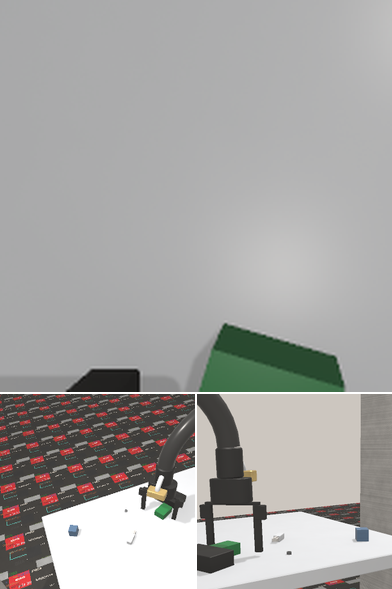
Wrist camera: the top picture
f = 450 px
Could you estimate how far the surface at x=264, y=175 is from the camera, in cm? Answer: I'd say 13.7 cm.
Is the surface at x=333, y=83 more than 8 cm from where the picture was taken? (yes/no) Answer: yes
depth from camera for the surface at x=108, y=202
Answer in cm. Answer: Approximately 14.7 cm.
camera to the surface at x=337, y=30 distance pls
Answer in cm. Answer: 13.1 cm.
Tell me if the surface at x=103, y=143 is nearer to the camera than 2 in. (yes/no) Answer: no
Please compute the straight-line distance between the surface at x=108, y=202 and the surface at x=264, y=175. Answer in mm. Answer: 48 mm
